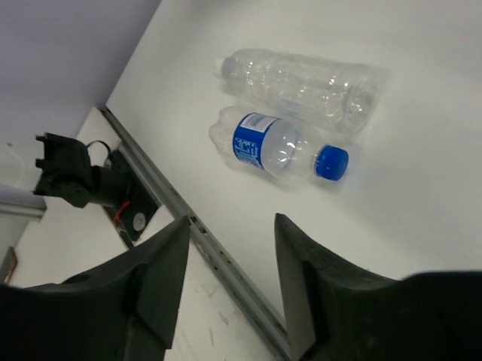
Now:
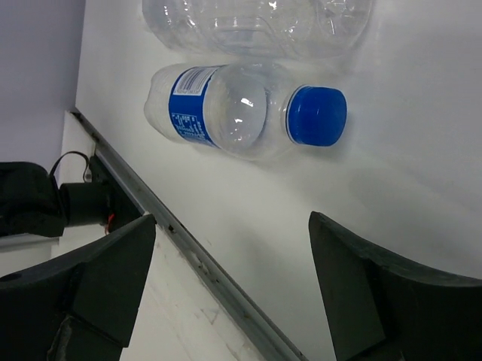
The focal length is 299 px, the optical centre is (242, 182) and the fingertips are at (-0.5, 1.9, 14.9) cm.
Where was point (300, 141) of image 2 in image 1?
[320, 174]
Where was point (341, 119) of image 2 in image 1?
[344, 168]
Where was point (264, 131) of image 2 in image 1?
[297, 164]
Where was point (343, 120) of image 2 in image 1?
[344, 169]
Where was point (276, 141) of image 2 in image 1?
[302, 170]
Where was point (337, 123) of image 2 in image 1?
[342, 169]
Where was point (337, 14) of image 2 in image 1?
[352, 112]
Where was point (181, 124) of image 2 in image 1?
[240, 146]
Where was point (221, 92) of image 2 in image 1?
[277, 135]
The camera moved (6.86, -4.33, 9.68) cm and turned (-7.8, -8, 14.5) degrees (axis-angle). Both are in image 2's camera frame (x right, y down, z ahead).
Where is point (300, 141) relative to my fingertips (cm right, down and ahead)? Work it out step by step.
Match in image 1: (320, 174)
Lens distortion: small
With the camera's turn undone = (320, 174) rotated by (7.8, 8, -14.5) degrees = (358, 106)
Disparity in x = 358 − 300 = 58 px
Pixels from centre = 358 − 242 = 116 px
Depth = (focal length × move right − pixels from centre × move ahead) ÷ disparity = (299 × 6.86 − 116 × 9.68) ÷ 58 = (2051.14 − 1122.88) ÷ 58 = 928.26 ÷ 58 = 16.0 cm
Right of the camera = (x − centre x) × depth ÷ focal length = (300 − 242) × 16.0 ÷ 299 = 3.1 cm
Down from the camera = (y − centre y) × depth ÷ focal length = (141 − 182) × 16.0 ÷ 299 = -2.2 cm
From the fingertips = (right, down, depth) − fingertips = (3.1, -2.2, 16.0) − (-0.5, 1.9, 14.9) = (3.6, -4.1, 1.1) cm
Is that point where the fingertips would close? no
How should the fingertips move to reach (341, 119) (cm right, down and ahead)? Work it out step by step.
Match in image 1: (344, 168)
Lens distortion: small
With the camera's turn undone = (344, 168) rotated by (7.8, 8, -14.5) degrees = (383, 92)
Disparity in x = 383 − 341 = 42 px
Pixels from centre = 383 − 242 = 141 px
Depth = (focal length × move right − pixels from centre × move ahead) ÷ disparity = (299 × 6.86 − 141 × 9.68) ÷ 42 = (2051.14 − 1364.88) ÷ 42 = 686.26 ÷ 42 = 16.3 cm
Right of the camera = (x − centre x) × depth ÷ focal length = (341 − 242) × 16.3 ÷ 299 = 5.4 cm
Down from the camera = (y − centre y) × depth ÷ focal length = (119 − 182) × 16.3 ÷ 299 = -3.4 cm
From the fingertips = (right, down, depth) − fingertips = (5.4, -3.4, 16.3) − (-0.5, 1.9, 14.9) = (5.9, -5.3, 1.4) cm
Is that point where the fingertips would close? no
